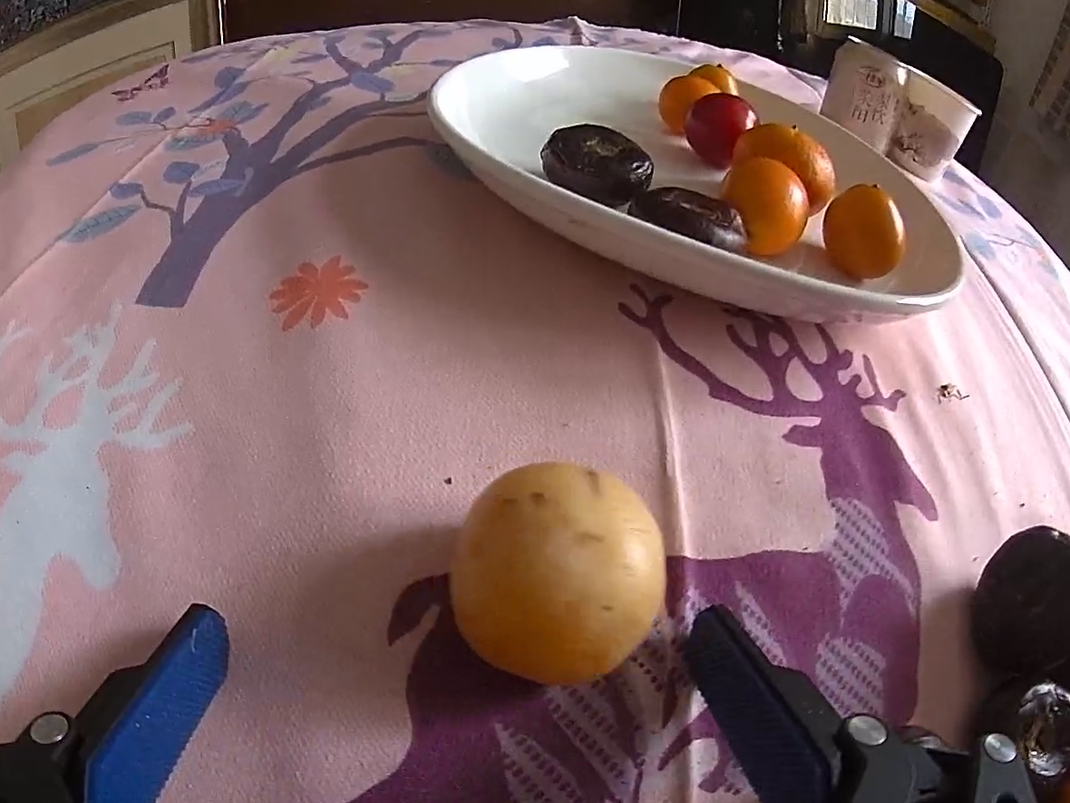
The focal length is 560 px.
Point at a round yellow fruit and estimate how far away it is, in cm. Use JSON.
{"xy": [556, 579], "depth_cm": 8.9}
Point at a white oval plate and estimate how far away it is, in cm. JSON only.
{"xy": [496, 108], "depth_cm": 23.3}
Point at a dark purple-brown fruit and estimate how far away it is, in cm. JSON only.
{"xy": [591, 161], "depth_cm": 18.0}
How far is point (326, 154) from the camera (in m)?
0.235
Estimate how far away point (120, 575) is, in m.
0.118
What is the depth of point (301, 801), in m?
0.092
